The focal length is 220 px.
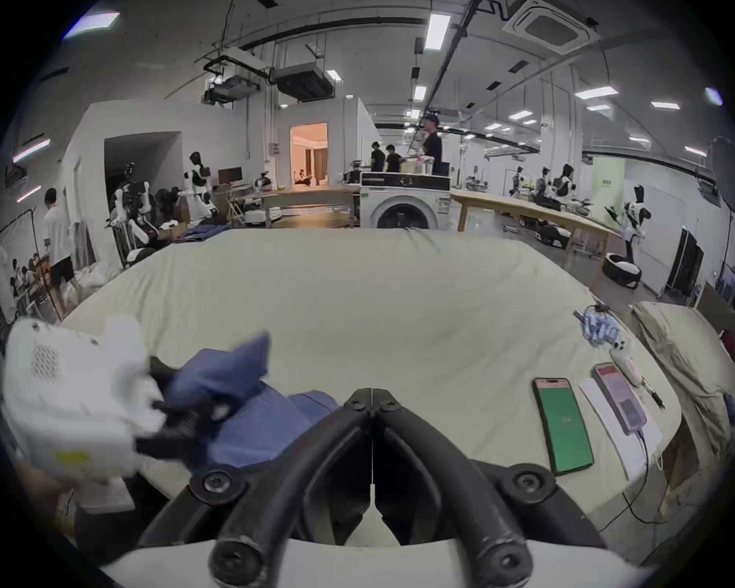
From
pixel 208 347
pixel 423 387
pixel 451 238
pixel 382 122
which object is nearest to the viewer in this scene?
pixel 423 387

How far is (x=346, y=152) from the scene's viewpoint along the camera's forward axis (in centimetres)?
533.3

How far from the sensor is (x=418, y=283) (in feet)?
1.812

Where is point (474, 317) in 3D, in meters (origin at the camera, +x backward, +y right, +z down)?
(-0.425, 0.220, 0.049)

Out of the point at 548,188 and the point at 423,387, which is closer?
the point at 423,387

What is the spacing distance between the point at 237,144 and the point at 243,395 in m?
6.756

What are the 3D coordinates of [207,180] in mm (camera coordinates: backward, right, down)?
(-2899, -2765, -1949)

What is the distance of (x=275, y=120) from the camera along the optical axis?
4.725 metres

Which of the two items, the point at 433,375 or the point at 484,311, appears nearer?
the point at 433,375

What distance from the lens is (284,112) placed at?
4.732 metres

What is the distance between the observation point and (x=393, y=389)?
0.942ft

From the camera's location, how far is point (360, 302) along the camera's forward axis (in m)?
0.478

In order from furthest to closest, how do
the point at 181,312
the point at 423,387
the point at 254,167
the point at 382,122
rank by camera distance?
the point at 382,122 > the point at 254,167 > the point at 181,312 > the point at 423,387

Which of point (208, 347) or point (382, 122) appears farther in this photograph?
point (382, 122)

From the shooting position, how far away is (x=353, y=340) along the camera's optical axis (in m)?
0.373

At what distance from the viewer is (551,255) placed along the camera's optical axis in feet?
8.956

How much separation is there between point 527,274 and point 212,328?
0.894 meters

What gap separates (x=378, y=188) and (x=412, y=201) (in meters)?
0.236

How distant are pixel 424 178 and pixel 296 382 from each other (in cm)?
136.3

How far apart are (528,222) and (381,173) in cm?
450.7

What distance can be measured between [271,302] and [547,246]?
178.40 inches

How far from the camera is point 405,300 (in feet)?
1.591

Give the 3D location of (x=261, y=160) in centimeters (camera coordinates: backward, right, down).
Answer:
(-487.9, -285.5, -355.4)
